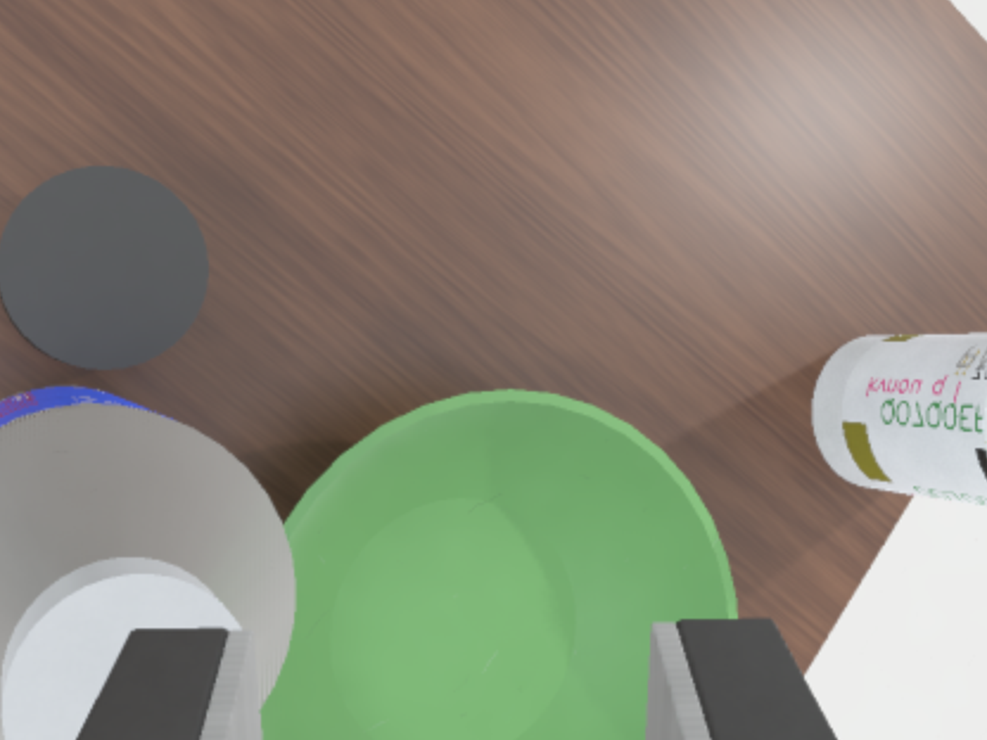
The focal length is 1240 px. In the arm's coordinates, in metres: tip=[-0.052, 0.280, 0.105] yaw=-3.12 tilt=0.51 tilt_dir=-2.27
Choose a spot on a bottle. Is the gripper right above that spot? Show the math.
Bottle: pixel (43, 532)
Going straight down, the gripper lands at: (271, 568)
Gap right in the image: about -0.035 m
Gap up in the image: about 0.011 m
Image right, in the arm's axes = (cos(yaw), sin(yaw)) = (cos(-3.12), sin(-3.12)) = (-1.000, -0.022)
Image up, in the arm's axes = (-sin(yaw), cos(yaw)) = (0.022, -1.000)
Move = gap right * image right + gap up * image up = -0.035 * (-1.000, -0.022) + 0.011 * (0.022, -1.000) = (0.035, -0.010) m
New position = tip + move = (-0.052, 0.280) + (0.035, -0.010) = (-0.017, 0.270) m
Distance to move = sqrt(0.035^2 + (-0.010)^2) = 0.036 m
Lined up (within 0.02 m)? 0.036 >= 0.02, so no
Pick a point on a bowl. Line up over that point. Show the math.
Bowl: pixel (482, 646)
Going straight down, the gripper lands at: (271, 568)
Gap right in the image: about 0.088 m
Gap up in the image: about -0.051 m
Image right, in the arm's axes = (cos(yaw), sin(yaw)) = (cos(-3.12), sin(-3.12)) = (-1.000, -0.022)
Image up, in the arm's axes = (-sin(yaw), cos(yaw)) = (0.022, -1.000)
Move = gap right * image right + gap up * image up = 0.088 * (-1.000, -0.022) + (-0.051) * (0.022, -1.000) = (-0.089, 0.049) m
New position = tip + move = (-0.052, 0.280) + (-0.089, 0.049) = (-0.141, 0.329) m
Distance to move = sqrt((-0.089)^2 + 0.049^2) = 0.102 m
Already lined up (within 0.02 m)? 0.102 >= 0.02, so no
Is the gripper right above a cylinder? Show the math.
Cylinder: pixel (103, 269)
Going straight down, the gripper lands at: (271, 568)
Gap right in the image: about -0.017 m
Gap up in the image: about 0.054 m
Image right, in the arm's axes = (cos(yaw), sin(yaw)) = (cos(-3.12), sin(-3.12)) = (-1.000, -0.022)
Image up, in the arm's axes = (-sin(yaw), cos(yaw)) = (0.022, -1.000)
Move = gap right * image right + gap up * image up = -0.017 * (-1.000, -0.022) + 0.054 * (0.022, -1.000) = (0.018, -0.054) m
New position = tip + move = (-0.052, 0.280) + (0.018, -0.054) = (-0.034, 0.226) m
Distance to move = sqrt(0.018^2 + (-0.054)^2) = 0.057 m
Lined up (within 0.02 m)? 0.057 >= 0.02, so no
